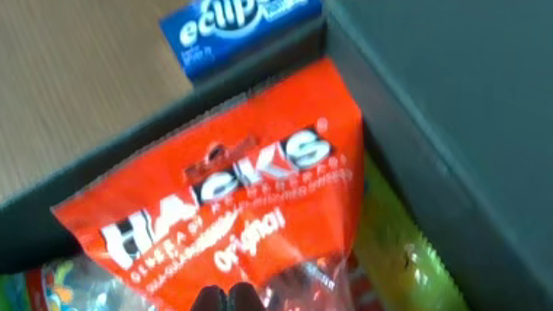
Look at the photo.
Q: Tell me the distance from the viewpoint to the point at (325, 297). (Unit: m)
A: ~0.154m
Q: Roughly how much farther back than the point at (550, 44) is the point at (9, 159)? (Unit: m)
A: ~0.058m
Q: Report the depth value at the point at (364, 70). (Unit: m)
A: ~0.160m
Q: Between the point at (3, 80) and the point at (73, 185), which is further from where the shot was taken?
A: the point at (3, 80)
